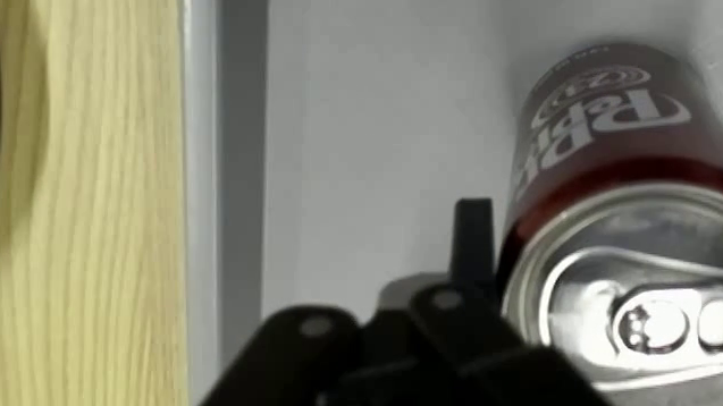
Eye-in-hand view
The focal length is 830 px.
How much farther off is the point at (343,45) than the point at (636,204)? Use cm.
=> 11.0 cm
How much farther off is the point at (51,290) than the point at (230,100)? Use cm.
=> 6.5 cm
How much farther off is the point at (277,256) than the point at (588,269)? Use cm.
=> 14.5 cm
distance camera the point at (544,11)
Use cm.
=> 22.7 cm
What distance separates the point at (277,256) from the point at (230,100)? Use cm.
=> 6.0 cm
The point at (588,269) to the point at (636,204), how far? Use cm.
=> 1.4 cm
